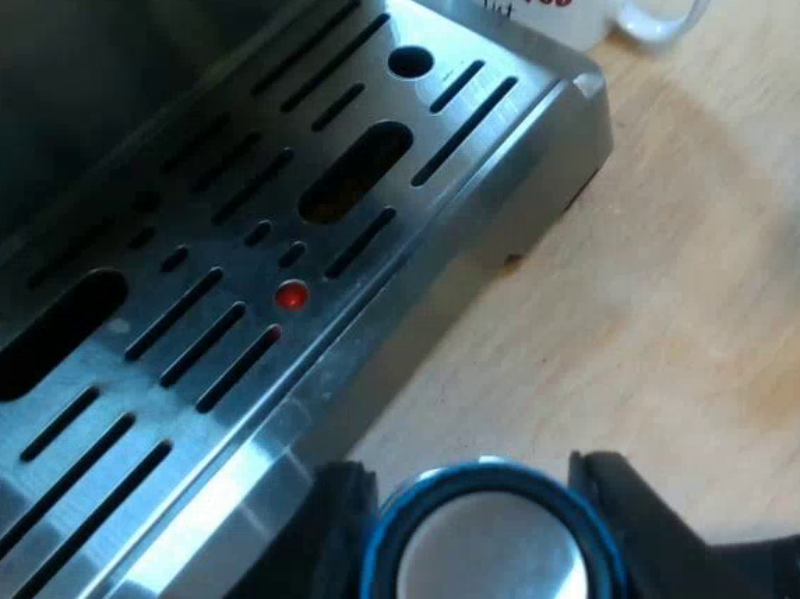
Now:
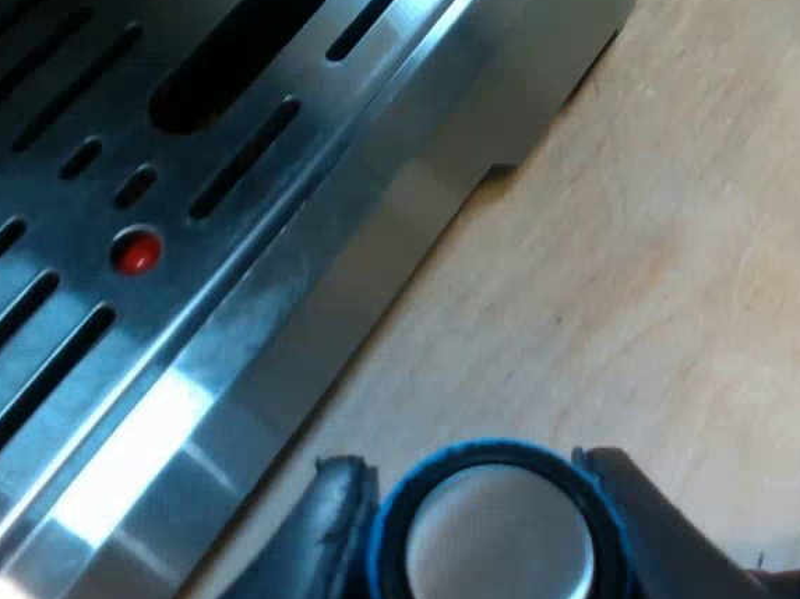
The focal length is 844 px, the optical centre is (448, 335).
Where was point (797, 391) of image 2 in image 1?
[696, 419]
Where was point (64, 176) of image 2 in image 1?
[247, 244]
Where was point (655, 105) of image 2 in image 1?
[621, 219]
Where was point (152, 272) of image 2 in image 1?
[302, 309]
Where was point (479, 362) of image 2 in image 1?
[489, 383]
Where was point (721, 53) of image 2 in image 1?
[669, 187]
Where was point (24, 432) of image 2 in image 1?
[227, 397]
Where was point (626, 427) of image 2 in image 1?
[583, 434]
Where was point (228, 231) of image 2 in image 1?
[348, 287]
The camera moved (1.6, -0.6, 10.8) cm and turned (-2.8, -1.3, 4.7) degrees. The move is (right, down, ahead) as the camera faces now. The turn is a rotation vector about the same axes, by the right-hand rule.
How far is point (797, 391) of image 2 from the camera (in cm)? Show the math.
Same point in image 1: (696, 419)
Lens distortion: small
Without the rotation = (696, 419) rotated by (2.8, 1.3, -4.7) degrees = (721, 357)
Disparity in x = 721 - 797 = -76 px
Pixels from centre = 721 - 448 = 273 px
Depth = (focal length × move right - pixels from centre × move ahead) / disparity = (844 × 1.6 - 273 × 10.8) / (-76) = (1350.4 - 2948.4) / (-76) = -1598 / (-76) = 21.0 cm
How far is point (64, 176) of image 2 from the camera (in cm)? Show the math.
Same point in image 1: (247, 244)
Lens distortion: small
Without the rotation = (247, 244) rotated by (2.8, 1.3, -4.7) degrees = (258, 219)
Disparity in x = 258 - 64 = 194 px
Pixels from centre = 258 - 448 = -190 px
Depth = (focal length × move right - pixels from centre × move ahead) / disparity = (844 × 1.6 - (-190) × 10.8) / 194 = (1350.4 - (-2052)) / 194 = 3402.4 / 194 = 17.5 cm
